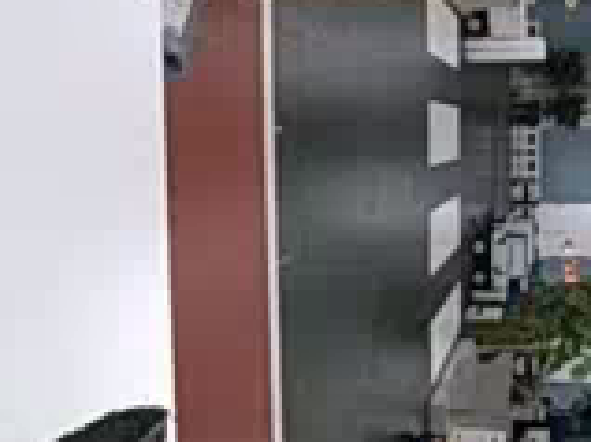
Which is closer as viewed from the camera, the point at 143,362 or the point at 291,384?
the point at 143,362

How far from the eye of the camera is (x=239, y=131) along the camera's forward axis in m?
2.989

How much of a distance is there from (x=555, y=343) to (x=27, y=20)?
353.17 inches

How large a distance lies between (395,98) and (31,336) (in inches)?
200.54

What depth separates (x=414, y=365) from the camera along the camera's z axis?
6.052m

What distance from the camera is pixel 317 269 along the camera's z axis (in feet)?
12.551

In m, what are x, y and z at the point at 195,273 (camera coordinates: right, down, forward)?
(-0.296, 0.162, 2.688)

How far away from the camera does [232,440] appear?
2959mm

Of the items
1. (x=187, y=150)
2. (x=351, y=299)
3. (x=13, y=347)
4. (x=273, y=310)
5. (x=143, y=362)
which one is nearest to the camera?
(x=13, y=347)

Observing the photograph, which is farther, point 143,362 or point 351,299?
point 351,299

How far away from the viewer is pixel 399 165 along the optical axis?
18.129 feet

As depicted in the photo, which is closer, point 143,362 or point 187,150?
point 143,362

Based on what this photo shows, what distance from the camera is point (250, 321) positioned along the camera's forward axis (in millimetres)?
3109

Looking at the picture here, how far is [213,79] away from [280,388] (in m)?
1.300

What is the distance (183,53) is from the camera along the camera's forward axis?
2176 mm

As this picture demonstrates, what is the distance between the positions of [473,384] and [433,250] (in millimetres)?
2167

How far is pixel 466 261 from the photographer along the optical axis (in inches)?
357.27

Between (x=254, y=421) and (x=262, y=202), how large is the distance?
2.697ft

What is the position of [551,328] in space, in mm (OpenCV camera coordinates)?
(2877, 1232, 8775)

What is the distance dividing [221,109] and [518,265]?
7.374 metres

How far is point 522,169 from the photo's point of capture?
33.708 ft

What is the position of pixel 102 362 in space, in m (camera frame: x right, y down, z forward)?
(-0.114, 0.087, 0.539)

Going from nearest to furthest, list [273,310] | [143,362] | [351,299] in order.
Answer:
[143,362]
[273,310]
[351,299]
